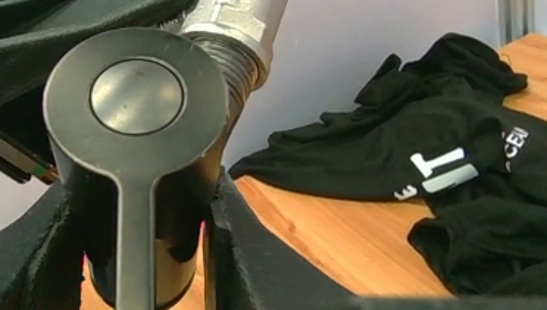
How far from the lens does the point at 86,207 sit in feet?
0.343

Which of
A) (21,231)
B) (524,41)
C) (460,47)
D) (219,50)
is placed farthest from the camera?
(524,41)

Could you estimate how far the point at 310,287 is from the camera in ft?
0.281

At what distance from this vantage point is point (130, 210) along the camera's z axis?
0.304 ft

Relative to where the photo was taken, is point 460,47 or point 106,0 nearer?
point 106,0

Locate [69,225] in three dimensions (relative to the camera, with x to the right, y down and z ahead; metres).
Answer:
(-0.039, 0.013, 0.117)

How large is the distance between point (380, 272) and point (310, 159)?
0.168m

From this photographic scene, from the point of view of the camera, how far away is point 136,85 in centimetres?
10.2

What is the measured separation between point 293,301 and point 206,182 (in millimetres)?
33

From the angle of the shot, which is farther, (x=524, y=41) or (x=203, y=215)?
(x=524, y=41)

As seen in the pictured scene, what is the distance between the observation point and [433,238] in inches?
22.18

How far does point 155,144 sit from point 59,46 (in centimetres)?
8.7

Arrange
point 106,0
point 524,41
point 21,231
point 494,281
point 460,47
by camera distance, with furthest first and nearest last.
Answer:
point 524,41, point 460,47, point 494,281, point 106,0, point 21,231

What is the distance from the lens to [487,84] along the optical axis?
0.727 meters

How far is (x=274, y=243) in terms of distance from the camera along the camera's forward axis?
0.340ft

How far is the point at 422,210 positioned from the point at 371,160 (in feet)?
0.254

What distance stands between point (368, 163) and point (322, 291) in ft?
1.917

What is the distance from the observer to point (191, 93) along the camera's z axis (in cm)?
10.2

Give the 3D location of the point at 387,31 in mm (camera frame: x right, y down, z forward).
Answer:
(137, -153, 799)

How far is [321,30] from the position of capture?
75.0 centimetres

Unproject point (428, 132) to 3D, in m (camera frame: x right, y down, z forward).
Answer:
(0.148, -0.023, 0.649)

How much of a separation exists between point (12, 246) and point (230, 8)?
0.087 metres
